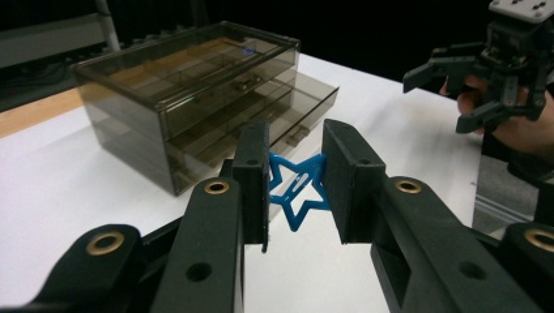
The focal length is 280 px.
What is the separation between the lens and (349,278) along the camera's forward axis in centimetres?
24.5

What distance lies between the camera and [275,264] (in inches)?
9.86

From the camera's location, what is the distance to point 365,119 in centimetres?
44.4

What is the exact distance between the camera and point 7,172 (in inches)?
12.06

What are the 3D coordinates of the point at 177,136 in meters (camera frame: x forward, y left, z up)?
(0.260, 0.092, 0.019)

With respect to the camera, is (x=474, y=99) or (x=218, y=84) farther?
(x=474, y=99)

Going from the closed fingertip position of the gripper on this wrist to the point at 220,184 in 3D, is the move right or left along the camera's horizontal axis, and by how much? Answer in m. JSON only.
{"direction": "left", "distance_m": 0.025}

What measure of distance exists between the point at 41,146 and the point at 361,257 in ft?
1.27

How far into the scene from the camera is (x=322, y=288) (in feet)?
0.78

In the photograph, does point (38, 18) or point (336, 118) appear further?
point (38, 18)

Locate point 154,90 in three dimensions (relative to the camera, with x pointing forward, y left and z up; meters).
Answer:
(0.334, 0.145, 0.078)

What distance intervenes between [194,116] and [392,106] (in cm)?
35.1

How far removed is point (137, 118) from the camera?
0.834 ft

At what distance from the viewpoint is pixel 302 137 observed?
12.53 inches

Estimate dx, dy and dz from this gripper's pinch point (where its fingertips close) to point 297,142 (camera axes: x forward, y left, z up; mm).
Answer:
(200, -12, 17)

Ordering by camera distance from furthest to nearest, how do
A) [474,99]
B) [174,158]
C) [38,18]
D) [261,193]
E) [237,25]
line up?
[38,18]
[237,25]
[474,99]
[174,158]
[261,193]

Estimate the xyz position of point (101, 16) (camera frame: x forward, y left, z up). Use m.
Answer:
(1.652, 1.033, 0.827)

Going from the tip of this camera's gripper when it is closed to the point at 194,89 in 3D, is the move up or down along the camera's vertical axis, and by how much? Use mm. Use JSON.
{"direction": "up", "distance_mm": 64}

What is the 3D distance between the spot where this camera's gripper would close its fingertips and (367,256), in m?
0.19

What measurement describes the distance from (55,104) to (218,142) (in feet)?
1.01

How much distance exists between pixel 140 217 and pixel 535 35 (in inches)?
16.75

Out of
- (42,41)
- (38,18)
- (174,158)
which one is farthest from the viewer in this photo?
(38,18)

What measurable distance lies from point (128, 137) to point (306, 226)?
7.88 inches

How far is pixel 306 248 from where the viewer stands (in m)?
0.27

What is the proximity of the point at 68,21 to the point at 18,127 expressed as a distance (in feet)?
5.48

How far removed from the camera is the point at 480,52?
1.076ft

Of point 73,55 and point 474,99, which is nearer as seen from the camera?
point 474,99
